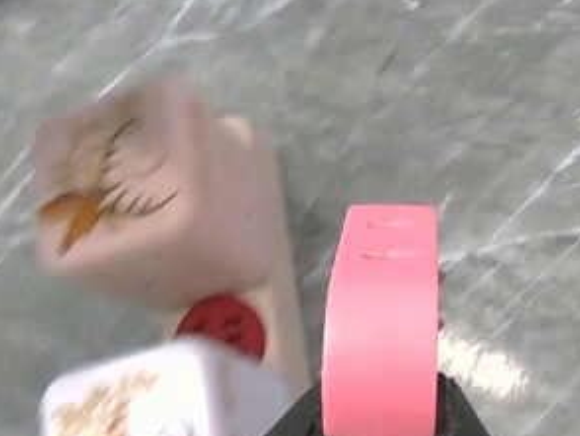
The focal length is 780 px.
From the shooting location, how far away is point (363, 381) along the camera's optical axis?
4.29 inches

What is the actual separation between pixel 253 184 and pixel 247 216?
0.02 metres

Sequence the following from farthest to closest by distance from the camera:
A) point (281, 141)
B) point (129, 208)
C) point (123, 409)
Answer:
point (281, 141)
point (129, 208)
point (123, 409)

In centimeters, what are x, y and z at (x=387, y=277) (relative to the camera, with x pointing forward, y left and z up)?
(11.7, -1.5, -0.9)

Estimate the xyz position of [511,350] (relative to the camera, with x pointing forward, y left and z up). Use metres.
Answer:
(0.276, -0.081, -0.048)

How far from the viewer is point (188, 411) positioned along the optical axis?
21.5 cm

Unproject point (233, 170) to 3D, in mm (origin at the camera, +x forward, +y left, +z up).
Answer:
(276, 18, 16)

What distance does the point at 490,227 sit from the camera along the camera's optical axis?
296 mm

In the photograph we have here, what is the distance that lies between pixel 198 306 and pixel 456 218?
10.5 centimetres

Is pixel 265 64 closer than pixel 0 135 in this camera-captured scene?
Yes

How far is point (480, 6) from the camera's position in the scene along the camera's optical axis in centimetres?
33.4

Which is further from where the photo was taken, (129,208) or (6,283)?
(6,283)

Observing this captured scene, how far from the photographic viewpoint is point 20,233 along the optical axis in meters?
0.38

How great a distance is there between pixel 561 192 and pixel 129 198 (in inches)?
6.22

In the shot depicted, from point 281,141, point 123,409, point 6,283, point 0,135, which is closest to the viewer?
point 123,409

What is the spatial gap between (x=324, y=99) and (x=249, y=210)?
86 millimetres

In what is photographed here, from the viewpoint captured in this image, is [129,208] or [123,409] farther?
[129,208]

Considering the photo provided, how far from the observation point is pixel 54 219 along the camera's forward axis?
0.26 m

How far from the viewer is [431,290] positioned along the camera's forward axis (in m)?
0.12

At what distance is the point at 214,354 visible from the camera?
224 millimetres

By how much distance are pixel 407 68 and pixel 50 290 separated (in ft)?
0.61

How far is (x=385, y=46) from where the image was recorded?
345 mm

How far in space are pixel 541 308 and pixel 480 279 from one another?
0.03 m
